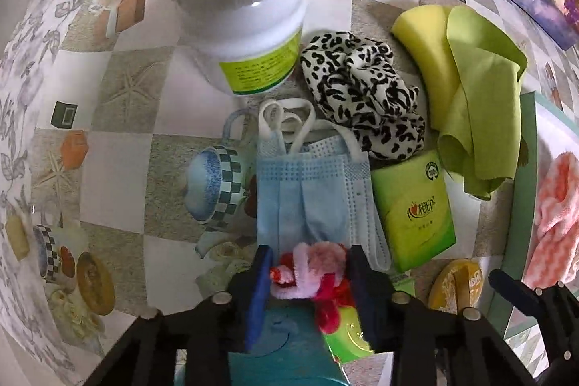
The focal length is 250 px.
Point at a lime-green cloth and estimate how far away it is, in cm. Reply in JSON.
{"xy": [479, 141], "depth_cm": 11.2}
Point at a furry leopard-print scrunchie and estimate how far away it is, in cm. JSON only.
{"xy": [354, 83], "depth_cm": 11.9}
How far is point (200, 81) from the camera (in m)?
0.14
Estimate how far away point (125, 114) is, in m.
0.13
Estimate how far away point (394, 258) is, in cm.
13.3
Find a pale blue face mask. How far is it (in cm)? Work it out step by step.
Pixel: (314, 189)
Edges: (257, 185), (370, 184)
Size in the image = sqrt((370 - 257)**2 + (185 - 184)**2) = 113 px
Real size ~ 6.0 cm
Distance from the camera = focal length * real size / size in the image = 250 * 6.0 / 113 = 13.3 cm
